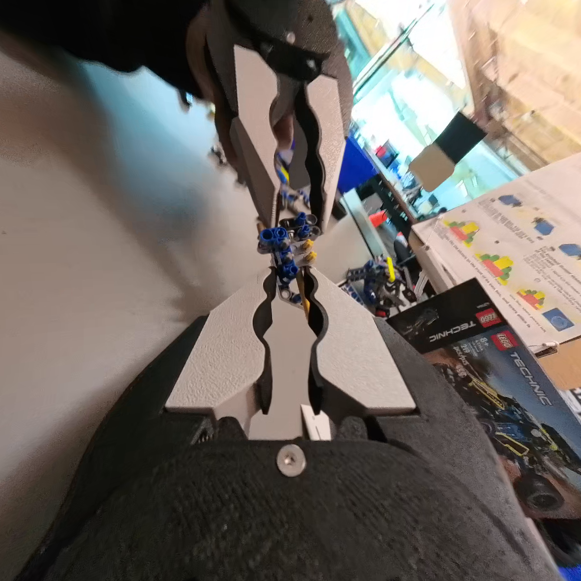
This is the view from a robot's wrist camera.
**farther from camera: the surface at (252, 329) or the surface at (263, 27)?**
The surface at (263, 27) is deeper.

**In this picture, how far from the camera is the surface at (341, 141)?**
The depth is 6.3 inches.

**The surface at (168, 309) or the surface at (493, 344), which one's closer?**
The surface at (168, 309) is closest.

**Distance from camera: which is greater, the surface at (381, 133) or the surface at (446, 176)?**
Farther: the surface at (381, 133)

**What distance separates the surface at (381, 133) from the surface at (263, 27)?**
233.2 inches or so.

